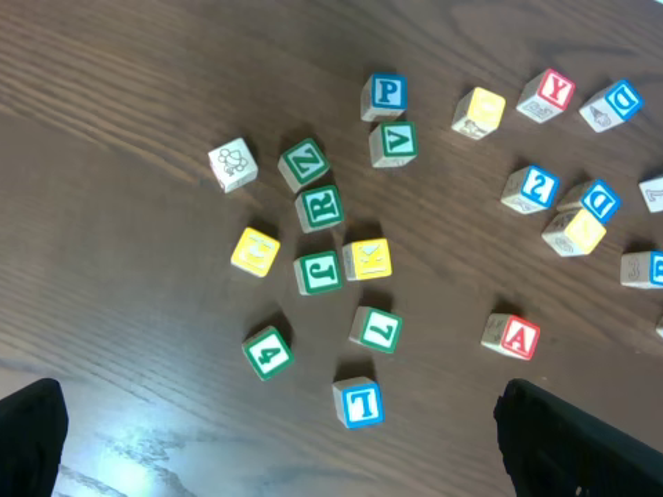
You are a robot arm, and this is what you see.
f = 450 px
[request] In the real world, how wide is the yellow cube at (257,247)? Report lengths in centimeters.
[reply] 3.0 centimeters wide.
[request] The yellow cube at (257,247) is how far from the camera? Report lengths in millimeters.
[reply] It's roughly 351 millimeters from the lens.
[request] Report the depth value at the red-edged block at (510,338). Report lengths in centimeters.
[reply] Approximately 36.8 centimeters.
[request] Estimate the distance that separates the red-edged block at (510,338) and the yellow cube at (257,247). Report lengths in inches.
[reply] roughly 8.7 inches
